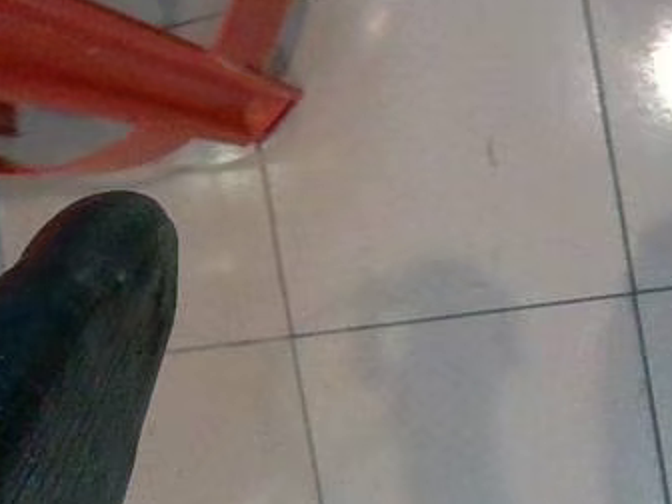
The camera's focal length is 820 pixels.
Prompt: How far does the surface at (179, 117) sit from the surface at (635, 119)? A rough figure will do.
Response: 34 centimeters.

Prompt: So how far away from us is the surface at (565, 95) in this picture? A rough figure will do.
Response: 63 centimeters.

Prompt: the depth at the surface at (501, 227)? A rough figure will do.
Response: 66 centimeters.

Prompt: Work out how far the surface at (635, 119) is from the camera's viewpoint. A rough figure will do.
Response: 61 centimeters.

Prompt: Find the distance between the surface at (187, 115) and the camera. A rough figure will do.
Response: 57 centimeters.

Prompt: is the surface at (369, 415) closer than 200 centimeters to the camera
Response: Yes.

